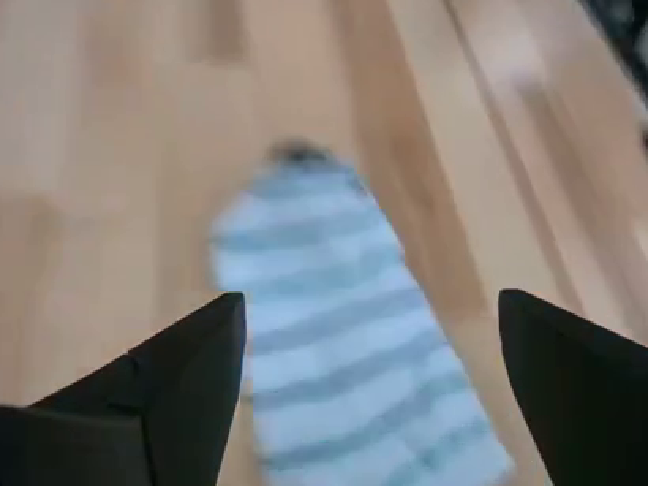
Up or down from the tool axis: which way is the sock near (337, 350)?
Down.
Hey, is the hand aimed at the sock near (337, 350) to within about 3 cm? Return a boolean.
False
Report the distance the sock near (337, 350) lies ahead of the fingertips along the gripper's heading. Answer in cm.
7.7 cm.
